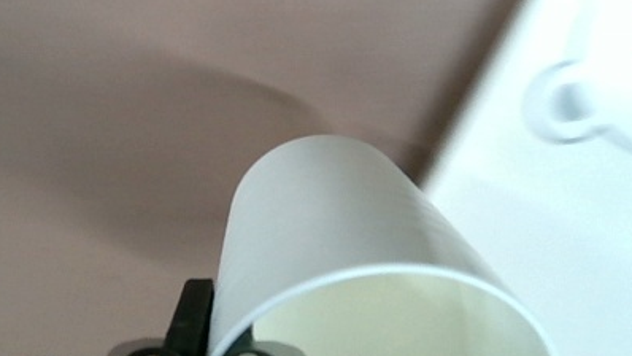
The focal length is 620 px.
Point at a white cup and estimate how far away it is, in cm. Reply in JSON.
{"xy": [342, 269], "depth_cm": 11.0}
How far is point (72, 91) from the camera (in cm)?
22.4
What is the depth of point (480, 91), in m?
0.221
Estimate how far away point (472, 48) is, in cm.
22.1
